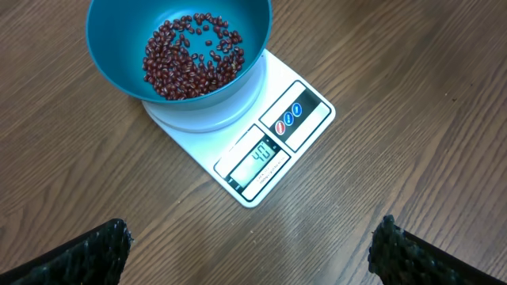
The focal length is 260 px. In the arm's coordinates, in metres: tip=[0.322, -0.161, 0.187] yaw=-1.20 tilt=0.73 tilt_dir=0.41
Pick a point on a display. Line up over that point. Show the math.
Display: at (261, 155)
Going straight down, the gripper lands at: (259, 221)
Error right in the image ~ 0.002 m
Error up in the image ~ 0.070 m
Image right, in the arm's axes = (cos(yaw), sin(yaw)) = (cos(-1.20), sin(-1.20)) = (0.362, -0.932)
Image up, in the arm's axes = (-sin(yaw), cos(yaw)) = (0.932, 0.362)
Move = error right * image right + error up * image up = 0.002 * (0.362, -0.932) + 0.070 * (0.932, 0.362) = (0.066, 0.023) m
Target = tip + move = (0.322, -0.161) + (0.066, 0.023) = (0.388, -0.138) m
Distance to move = sqrt(0.066**2 + 0.023**2) = 0.070 m
Already lined up (within 0.02 m)? 0.070 >= 0.02, so no
